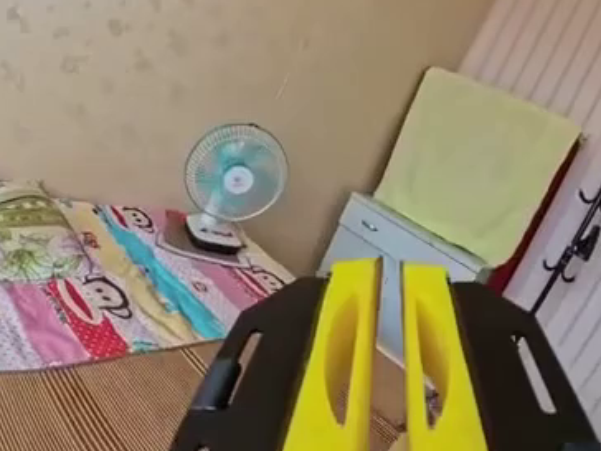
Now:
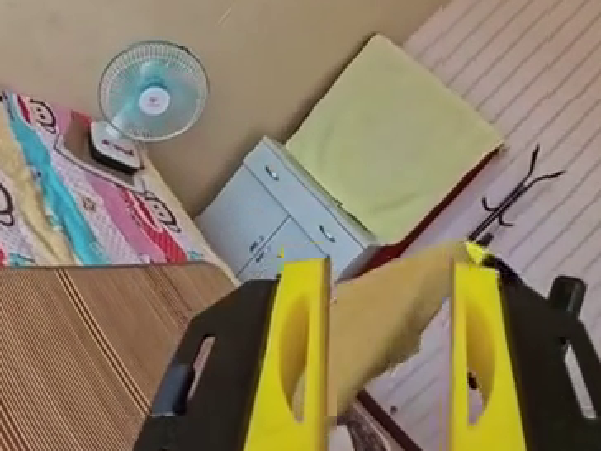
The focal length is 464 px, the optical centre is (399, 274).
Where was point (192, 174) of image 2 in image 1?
[295, 243]
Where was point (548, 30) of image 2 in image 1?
[590, 10]
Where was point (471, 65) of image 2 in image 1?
[528, 67]
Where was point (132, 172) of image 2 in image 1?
[235, 251]
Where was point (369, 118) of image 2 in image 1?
[446, 146]
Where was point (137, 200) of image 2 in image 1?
[246, 275]
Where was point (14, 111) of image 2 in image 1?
[110, 220]
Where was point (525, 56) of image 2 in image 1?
[577, 42]
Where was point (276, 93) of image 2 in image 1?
[352, 148]
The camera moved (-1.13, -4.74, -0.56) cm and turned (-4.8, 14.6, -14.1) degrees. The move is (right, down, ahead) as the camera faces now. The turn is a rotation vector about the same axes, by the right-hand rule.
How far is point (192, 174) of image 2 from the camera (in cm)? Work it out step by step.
Same point in image 1: (295, 243)
Lens distortion: too large to triangulate
Depth: about 207.3 cm
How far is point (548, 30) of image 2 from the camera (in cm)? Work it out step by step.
Same point in image 1: (590, 10)
Lens distortion: too large to triangulate
Depth: about 246.6 cm
